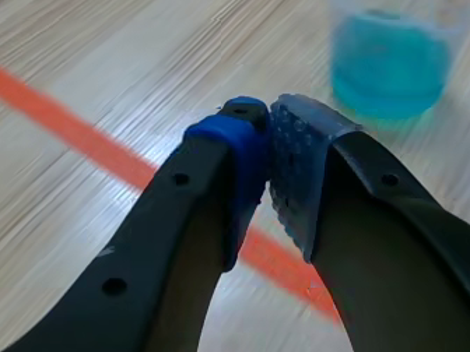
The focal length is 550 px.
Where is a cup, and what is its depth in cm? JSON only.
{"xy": [406, 6], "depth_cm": 36.1}
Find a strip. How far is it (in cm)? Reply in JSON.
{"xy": [263, 253], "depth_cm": 29.5}
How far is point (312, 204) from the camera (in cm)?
8.7
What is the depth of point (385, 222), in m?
0.069
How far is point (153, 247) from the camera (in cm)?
6.2
